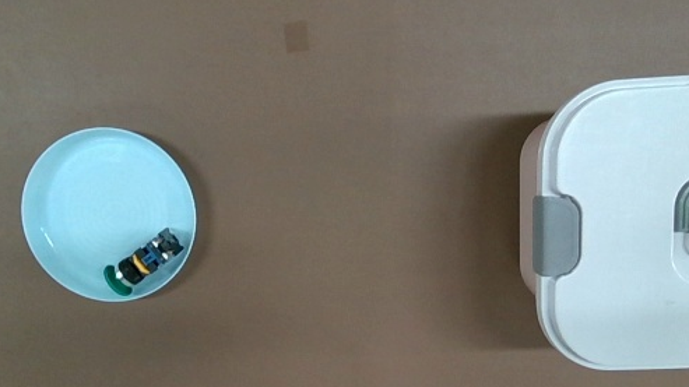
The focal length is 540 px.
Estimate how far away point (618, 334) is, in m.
0.437
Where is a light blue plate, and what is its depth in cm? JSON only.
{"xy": [102, 189], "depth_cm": 57.9}
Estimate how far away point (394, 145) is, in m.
0.571
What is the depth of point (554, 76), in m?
0.559
